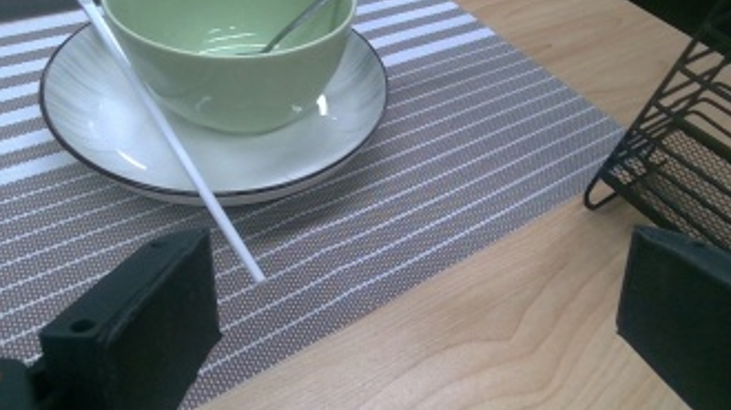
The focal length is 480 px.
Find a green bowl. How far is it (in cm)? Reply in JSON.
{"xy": [198, 7], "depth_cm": 27.8}
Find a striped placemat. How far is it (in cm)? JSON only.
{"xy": [490, 145], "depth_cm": 29.9}
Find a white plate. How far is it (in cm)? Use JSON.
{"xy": [262, 167], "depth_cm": 25.4}
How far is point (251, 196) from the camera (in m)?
0.214
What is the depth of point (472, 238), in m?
0.252
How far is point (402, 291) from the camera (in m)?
0.227
